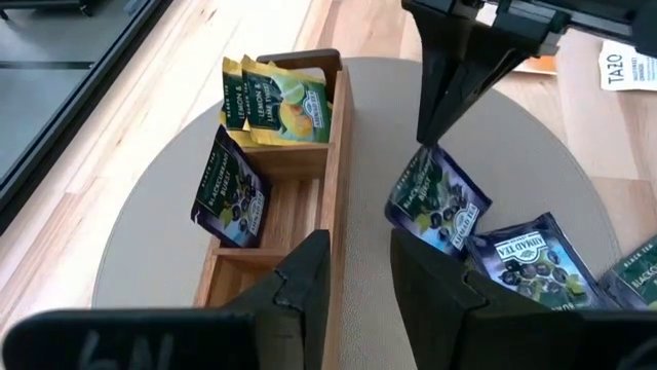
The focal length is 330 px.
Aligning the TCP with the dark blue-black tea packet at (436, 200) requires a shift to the right.
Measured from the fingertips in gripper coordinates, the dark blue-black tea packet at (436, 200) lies 5.7 cm right, 2.5 cm down and 10.2 cm forward.
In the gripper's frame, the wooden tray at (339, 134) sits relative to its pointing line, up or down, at 1.0 cm up.
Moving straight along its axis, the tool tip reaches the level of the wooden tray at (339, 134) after 14.1 cm.
